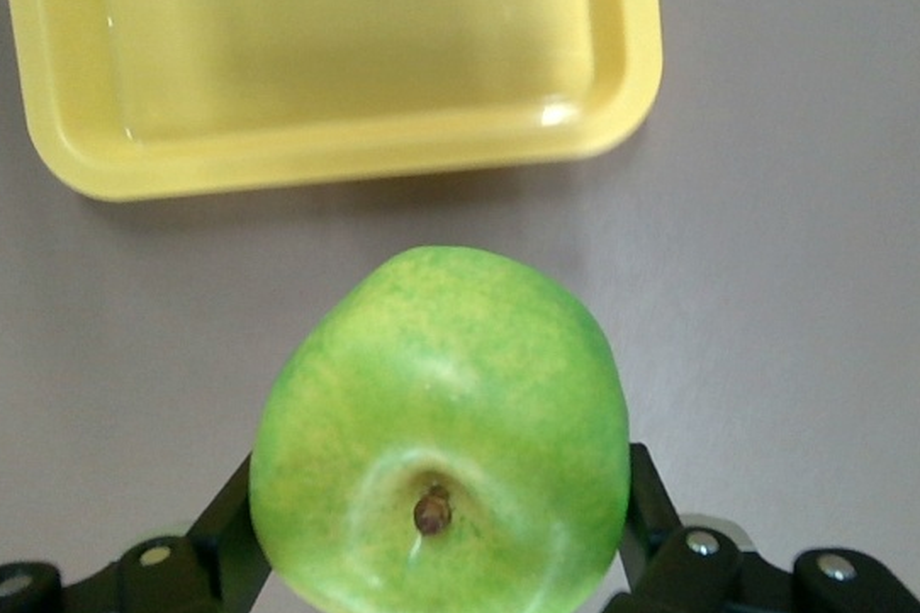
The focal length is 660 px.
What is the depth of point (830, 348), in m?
0.292
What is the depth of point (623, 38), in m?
0.262
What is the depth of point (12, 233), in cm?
30.7
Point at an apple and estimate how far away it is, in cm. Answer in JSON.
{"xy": [442, 452], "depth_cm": 11.2}
